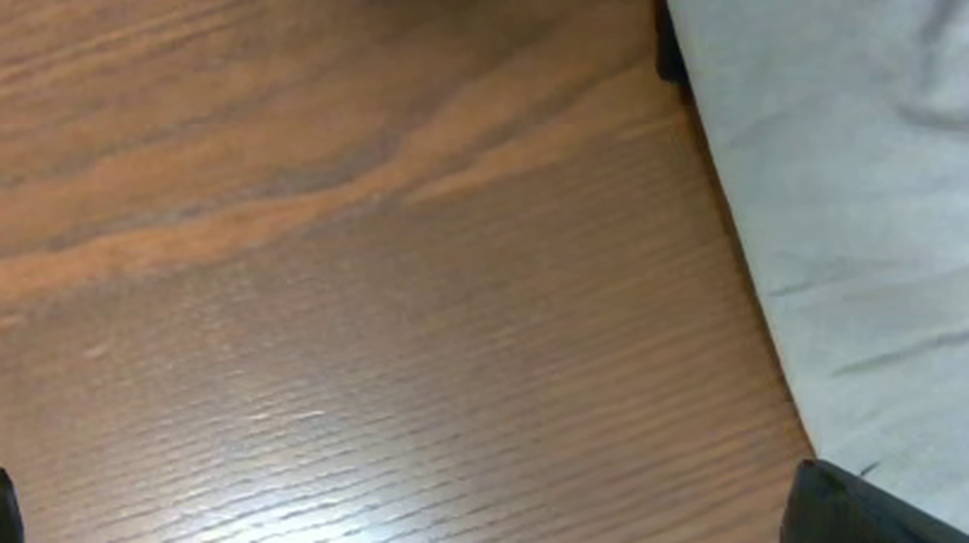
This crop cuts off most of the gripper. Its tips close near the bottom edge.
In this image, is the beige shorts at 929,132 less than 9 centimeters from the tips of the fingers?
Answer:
No
